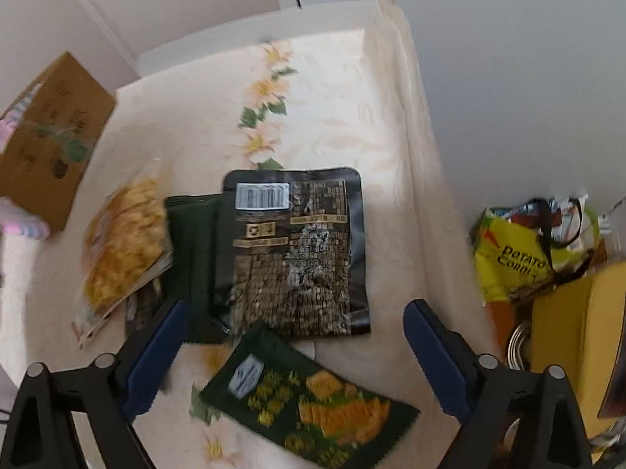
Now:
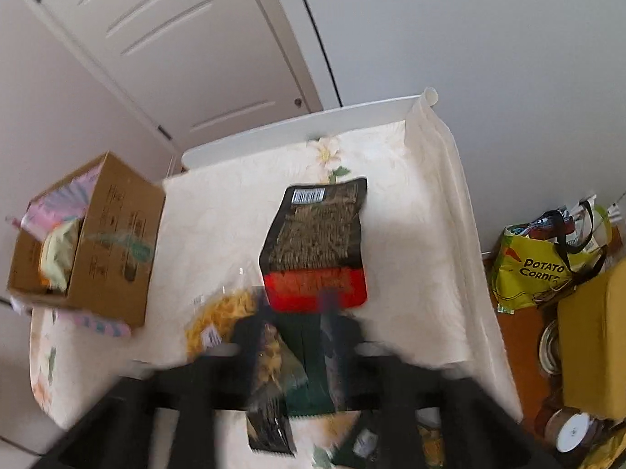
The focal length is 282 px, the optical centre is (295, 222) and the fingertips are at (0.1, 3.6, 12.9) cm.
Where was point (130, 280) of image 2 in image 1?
[58, 176]
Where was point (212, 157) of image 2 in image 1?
[164, 63]
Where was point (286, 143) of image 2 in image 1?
[236, 46]
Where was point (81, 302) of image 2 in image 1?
[3, 186]
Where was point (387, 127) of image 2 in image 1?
[344, 33]
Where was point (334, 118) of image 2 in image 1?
[287, 19]
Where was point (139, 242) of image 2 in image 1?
[76, 141]
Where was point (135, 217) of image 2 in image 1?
[78, 116]
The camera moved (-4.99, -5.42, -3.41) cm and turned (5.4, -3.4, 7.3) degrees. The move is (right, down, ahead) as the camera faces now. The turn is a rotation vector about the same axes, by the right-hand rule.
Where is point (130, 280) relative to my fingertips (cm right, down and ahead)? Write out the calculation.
Same point in image 1: (58, 176)
Lens distortion: too large to triangulate
Depth by eye ≈ 24.1 cm
Right of the camera ≈ -16.4 cm
Down from the camera ≈ 5.7 cm
From the fingertips = (right, down, depth) − fingertips = (-16.4, 5.7, 24.1) − (0.1, 3.6, 12.9) = (-16.5, 2.1, 11.2) cm
If I closed now, would that point be between the fingertips? no
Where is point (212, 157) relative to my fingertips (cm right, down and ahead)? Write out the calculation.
Same point in image 1: (164, 63)
Lens distortion: too large to triangulate
Depth by eye ≈ 28.7 cm
Right of the camera ≈ -8.9 cm
Down from the camera ≈ -7.0 cm
From the fingertips = (right, down, depth) − fingertips = (-8.9, -7.0, 28.7) − (0.1, 3.6, 12.9) = (-9.0, -10.6, 15.8) cm
If I closed now, would that point be between the fingertips? no
